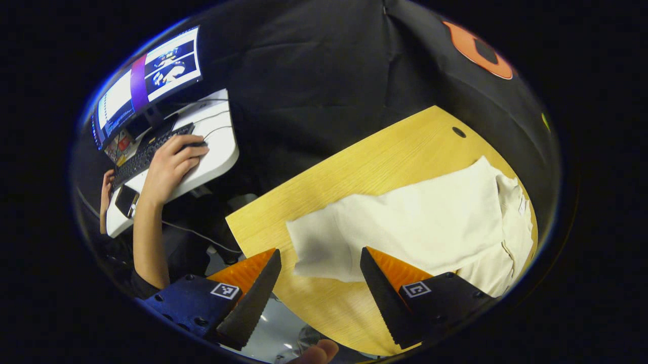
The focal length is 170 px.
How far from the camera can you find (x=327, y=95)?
56.2cm

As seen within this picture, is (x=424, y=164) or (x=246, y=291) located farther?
(x=424, y=164)

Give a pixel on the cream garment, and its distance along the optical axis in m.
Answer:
(430, 222), 0.182 m

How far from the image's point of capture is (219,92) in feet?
1.387

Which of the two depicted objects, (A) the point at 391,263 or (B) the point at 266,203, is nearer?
(A) the point at 391,263

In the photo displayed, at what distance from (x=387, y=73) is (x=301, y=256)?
2.533 feet

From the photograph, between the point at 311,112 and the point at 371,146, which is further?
the point at 311,112

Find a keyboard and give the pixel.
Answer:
(146, 155)

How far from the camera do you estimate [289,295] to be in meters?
0.136

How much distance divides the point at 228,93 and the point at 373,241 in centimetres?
68.4

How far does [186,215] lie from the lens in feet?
1.125

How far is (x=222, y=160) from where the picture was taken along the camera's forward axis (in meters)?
0.223

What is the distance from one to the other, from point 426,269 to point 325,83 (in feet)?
2.228

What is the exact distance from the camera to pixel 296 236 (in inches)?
6.94

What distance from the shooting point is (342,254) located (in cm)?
16.5

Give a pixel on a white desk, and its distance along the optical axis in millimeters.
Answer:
(218, 146), 242 millimeters

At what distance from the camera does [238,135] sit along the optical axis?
2.061ft

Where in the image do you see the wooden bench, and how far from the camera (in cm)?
(354, 167), 24.2 cm

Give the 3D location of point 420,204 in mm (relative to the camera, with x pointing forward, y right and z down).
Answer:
(199, 140, 30)

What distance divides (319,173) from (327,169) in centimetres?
1.6

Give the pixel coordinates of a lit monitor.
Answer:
(146, 83)

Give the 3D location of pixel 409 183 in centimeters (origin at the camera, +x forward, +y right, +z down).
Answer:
(22.5, 13.2, -0.3)
